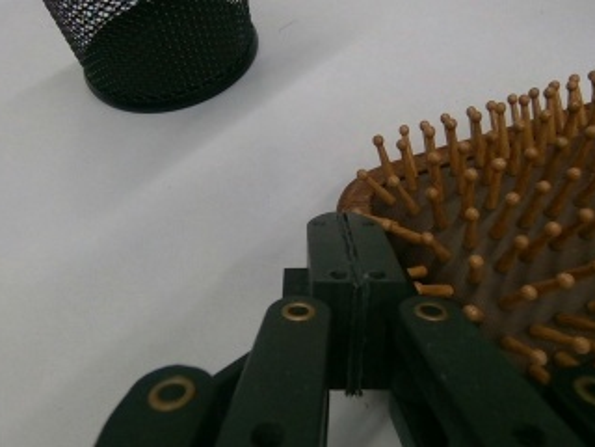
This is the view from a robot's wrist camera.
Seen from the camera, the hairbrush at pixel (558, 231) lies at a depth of 3.3 inches.
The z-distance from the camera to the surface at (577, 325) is 3.3 inches.
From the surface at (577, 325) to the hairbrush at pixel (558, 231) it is 0.8 inches.
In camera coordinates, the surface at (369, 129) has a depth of 6.3 inches.
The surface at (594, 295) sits 3.5 inches from the camera.
